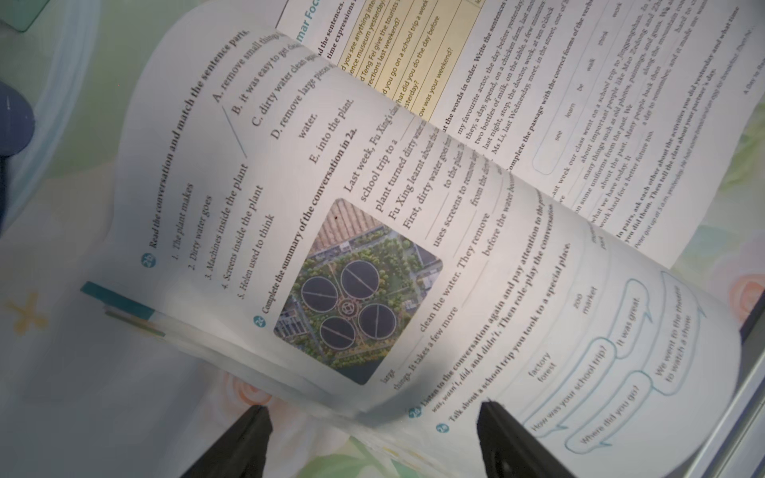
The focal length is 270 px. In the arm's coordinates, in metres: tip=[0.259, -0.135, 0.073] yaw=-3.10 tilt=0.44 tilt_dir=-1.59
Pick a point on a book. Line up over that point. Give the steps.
Book: pixel (370, 254)
Spot straight below the gripper: (375, 363)
Error right in the image: about -0.003 m
Error up in the image: about 0.047 m
Image right, in the arm's axes = (cos(yaw), sin(yaw)) = (cos(-3.10), sin(-3.10)) = (-0.999, -0.042)
Image up, in the arm's axes = (-sin(yaw), cos(yaw)) = (0.042, -0.999)
Move = error right * image right + error up * image up = -0.003 * (-0.999, -0.042) + 0.047 * (0.042, -0.999) = (0.005, -0.047) m
Target = tip + move = (0.259, -0.135) + (0.005, -0.047) = (0.264, -0.182) m
Length of the move = sqrt(0.005^2 + (-0.047)^2) = 0.047 m
Lined up to begin with (within 0.02 m)? 0.047 >= 0.02, so no
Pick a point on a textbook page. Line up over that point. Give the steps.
Textbook page: pixel (604, 96)
Spot straight below the gripper: (375, 363)
Error right in the image: about 0.119 m
Error up in the image: about 0.122 m
Image right, in the arm's axes = (cos(yaw), sin(yaw)) = (cos(-3.10), sin(-3.10)) = (-0.999, -0.042)
Image up, in the arm's axes = (-sin(yaw), cos(yaw)) = (0.042, -0.999)
Move = error right * image right + error up * image up = 0.119 * (-0.999, -0.042) + 0.122 * (0.042, -0.999) = (-0.114, -0.127) m
Target = tip + move = (0.259, -0.135) + (-0.114, -0.127) = (0.145, -0.262) m
Length of the move = sqrt((-0.114)^2 + (-0.127)^2) = 0.171 m
Lined up to begin with (within 0.02 m)? 0.171 >= 0.02, so no
